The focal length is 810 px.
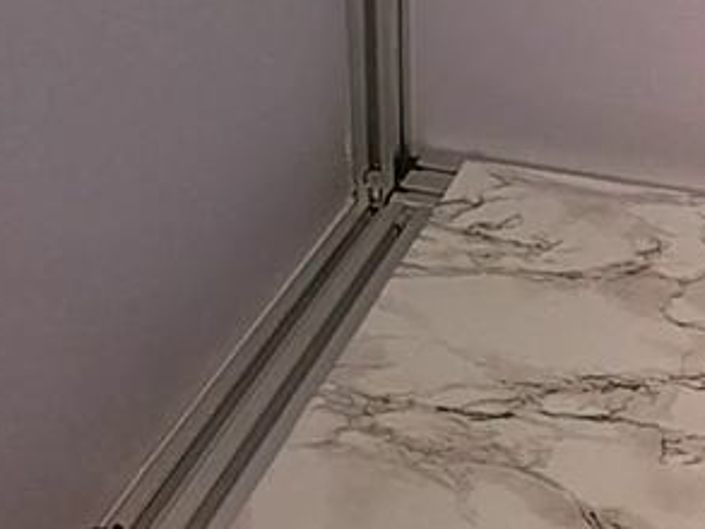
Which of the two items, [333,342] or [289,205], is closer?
[333,342]

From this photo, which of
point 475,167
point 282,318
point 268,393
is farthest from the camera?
point 475,167

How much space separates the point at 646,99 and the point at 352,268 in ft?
0.68

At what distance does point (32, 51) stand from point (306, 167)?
0.23 metres

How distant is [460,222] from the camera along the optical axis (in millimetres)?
436

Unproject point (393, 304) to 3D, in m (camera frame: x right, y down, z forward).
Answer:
(0.019, 0.019, 0.381)

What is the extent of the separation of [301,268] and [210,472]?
0.543ft

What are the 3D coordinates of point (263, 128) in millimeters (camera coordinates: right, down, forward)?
(-46, -68, 409)

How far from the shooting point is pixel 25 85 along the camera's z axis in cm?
24.6

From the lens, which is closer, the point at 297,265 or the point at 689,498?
the point at 689,498

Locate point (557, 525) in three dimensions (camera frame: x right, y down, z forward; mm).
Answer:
(69, 93, 270)

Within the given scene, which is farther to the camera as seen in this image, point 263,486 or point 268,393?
point 268,393

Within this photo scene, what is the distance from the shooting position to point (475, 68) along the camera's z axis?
495mm

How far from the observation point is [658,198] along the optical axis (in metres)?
0.44

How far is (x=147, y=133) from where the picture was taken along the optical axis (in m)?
0.32

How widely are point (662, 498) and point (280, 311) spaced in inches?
8.56

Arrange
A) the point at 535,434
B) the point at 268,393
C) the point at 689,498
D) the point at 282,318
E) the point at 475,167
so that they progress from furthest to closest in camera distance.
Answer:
the point at 475,167, the point at 282,318, the point at 268,393, the point at 535,434, the point at 689,498

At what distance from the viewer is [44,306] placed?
0.905 feet

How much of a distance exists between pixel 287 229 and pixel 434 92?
5.58 inches

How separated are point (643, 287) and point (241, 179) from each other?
20.3cm

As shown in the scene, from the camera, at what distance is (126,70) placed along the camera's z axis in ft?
0.97

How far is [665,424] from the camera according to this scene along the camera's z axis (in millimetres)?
303

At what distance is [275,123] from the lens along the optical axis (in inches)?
16.57
